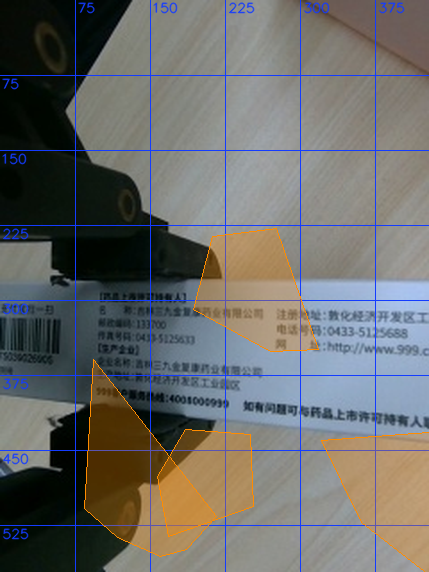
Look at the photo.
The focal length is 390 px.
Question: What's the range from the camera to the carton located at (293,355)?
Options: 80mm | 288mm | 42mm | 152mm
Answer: 80mm

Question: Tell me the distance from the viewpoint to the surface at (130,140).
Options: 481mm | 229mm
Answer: 229mm

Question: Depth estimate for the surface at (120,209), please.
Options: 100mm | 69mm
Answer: 69mm

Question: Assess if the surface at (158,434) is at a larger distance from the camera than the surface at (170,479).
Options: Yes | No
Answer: No

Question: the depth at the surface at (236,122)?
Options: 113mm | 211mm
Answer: 211mm

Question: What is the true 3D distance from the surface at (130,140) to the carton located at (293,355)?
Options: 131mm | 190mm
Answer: 190mm

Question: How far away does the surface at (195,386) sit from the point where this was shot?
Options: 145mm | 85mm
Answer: 85mm

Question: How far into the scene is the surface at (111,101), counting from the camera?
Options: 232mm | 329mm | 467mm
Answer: 232mm

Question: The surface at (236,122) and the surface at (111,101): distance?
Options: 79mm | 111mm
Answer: 79mm

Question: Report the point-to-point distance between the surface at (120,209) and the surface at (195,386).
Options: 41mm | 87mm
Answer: 41mm

